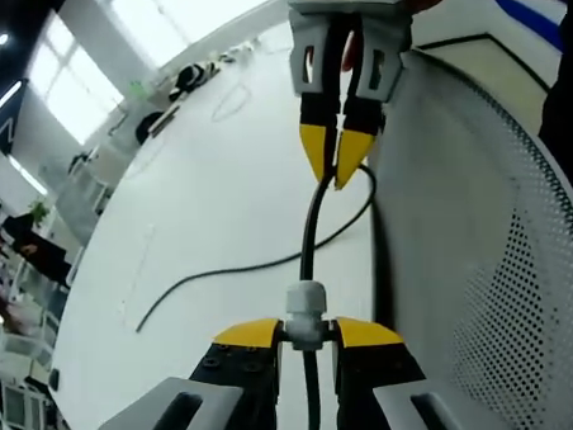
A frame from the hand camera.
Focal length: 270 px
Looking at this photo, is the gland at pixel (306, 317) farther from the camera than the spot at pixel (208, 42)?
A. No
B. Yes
A

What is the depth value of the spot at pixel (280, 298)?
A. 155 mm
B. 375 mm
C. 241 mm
B

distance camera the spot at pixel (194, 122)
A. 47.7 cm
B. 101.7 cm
B

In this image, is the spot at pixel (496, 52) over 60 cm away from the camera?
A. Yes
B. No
A

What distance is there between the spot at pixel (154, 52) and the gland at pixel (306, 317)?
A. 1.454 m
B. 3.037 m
B

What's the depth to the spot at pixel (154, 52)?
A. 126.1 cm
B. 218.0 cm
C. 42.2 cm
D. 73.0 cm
B

